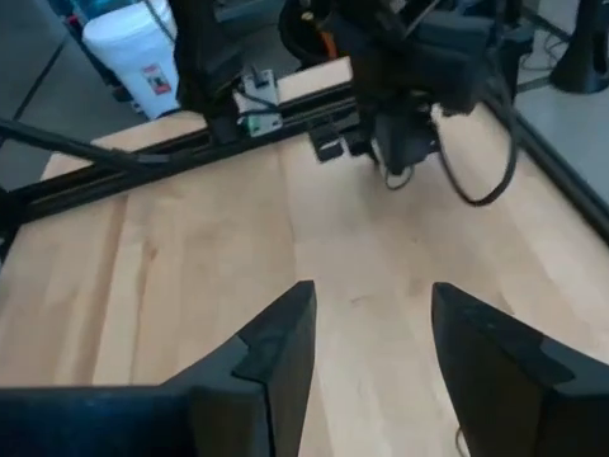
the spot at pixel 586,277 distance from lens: 36.4 cm
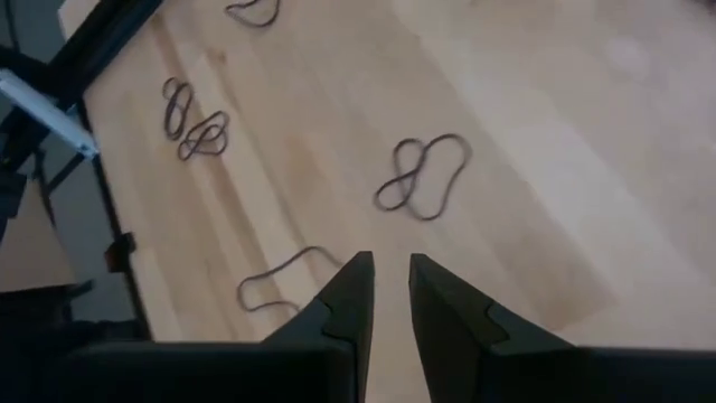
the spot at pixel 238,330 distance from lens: 36.2 cm
